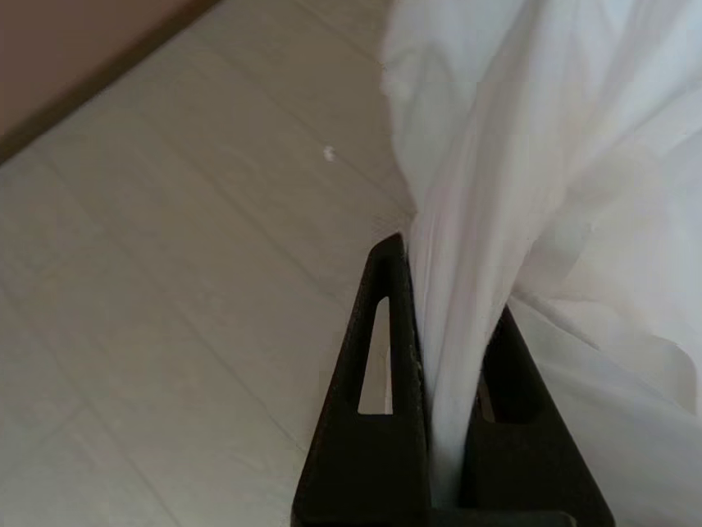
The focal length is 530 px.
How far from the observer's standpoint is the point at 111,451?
835 mm

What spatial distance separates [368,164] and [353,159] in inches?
1.14

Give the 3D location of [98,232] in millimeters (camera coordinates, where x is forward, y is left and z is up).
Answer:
(976, 451, 55)

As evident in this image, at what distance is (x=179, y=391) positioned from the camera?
0.849m

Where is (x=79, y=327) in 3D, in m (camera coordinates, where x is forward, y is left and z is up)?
(0.916, 0.457, -0.108)

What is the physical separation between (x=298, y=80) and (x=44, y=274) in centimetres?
58.4

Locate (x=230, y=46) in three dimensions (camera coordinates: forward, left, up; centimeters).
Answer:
(109.6, 23.9, 43.8)

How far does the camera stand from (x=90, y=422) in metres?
0.855

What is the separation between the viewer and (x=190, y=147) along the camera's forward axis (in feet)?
3.320

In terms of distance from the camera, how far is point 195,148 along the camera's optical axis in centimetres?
101.1

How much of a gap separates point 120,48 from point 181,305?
53.5cm

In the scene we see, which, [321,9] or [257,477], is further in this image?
[321,9]

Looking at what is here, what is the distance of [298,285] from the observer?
0.884 meters

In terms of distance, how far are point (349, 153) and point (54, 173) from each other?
0.565 meters

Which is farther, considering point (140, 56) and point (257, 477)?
point (140, 56)

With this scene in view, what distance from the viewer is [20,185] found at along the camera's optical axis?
1037mm

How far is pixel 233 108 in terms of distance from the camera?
1.036 metres

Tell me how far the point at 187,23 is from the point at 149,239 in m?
0.479

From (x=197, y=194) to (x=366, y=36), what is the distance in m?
0.453

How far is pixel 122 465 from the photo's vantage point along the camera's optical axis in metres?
0.824
